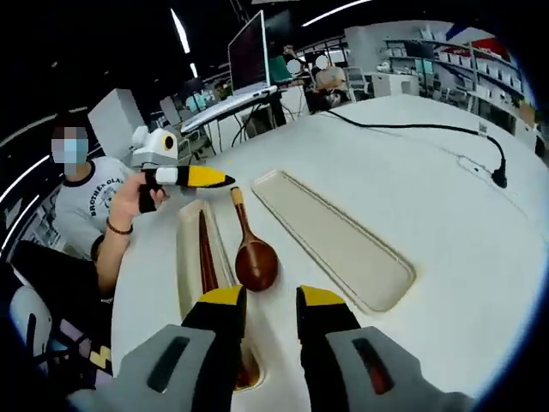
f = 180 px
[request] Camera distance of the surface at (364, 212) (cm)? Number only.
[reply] 17.0
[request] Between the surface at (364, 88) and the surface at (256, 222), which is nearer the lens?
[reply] surface at (256, 222)
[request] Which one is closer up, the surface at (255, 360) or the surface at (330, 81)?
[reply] surface at (255, 360)
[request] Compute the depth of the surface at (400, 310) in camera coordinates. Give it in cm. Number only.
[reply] 8.9
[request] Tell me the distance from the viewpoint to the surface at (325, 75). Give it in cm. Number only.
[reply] 184.0
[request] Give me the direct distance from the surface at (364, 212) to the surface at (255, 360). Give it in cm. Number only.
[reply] 16.8
